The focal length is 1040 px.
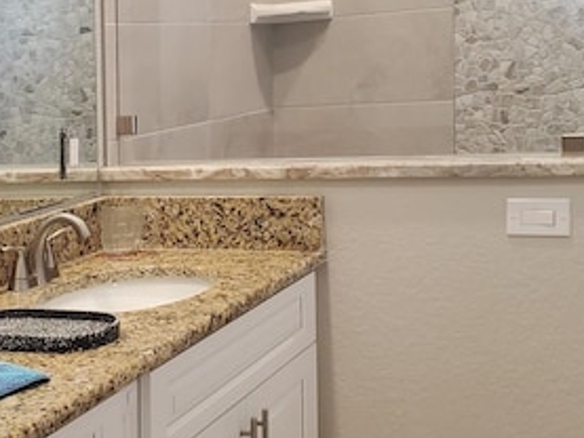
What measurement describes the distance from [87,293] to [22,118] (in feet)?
1.42

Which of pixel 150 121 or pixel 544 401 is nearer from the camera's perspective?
pixel 544 401

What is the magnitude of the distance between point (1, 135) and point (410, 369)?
3.40ft

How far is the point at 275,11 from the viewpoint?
2.83 m

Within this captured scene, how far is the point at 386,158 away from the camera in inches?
95.6

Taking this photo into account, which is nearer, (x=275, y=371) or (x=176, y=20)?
(x=275, y=371)

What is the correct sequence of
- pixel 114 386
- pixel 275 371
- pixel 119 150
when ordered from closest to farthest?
pixel 114 386
pixel 275 371
pixel 119 150

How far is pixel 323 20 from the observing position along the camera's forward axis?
2791 millimetres

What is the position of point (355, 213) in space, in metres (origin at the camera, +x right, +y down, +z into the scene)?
(0.14, -0.01, 2.36)

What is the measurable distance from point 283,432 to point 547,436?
1.90 feet

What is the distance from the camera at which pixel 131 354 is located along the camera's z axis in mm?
1555

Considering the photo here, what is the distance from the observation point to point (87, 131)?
254cm

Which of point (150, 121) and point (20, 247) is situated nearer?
point (20, 247)

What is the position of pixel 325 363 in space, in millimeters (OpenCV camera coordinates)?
(77, 332, 2414)

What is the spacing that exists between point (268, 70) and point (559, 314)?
1054 mm

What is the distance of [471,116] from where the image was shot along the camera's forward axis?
8.07 feet

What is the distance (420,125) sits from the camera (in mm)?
2547

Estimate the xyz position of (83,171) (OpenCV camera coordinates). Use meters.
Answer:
(-0.51, -0.12, 2.51)

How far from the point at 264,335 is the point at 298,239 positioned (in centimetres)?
38

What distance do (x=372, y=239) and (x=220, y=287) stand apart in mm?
473

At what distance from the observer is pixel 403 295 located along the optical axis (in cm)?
233

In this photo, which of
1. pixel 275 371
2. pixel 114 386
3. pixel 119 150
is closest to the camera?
pixel 114 386

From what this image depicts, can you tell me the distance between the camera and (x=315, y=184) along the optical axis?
7.80ft
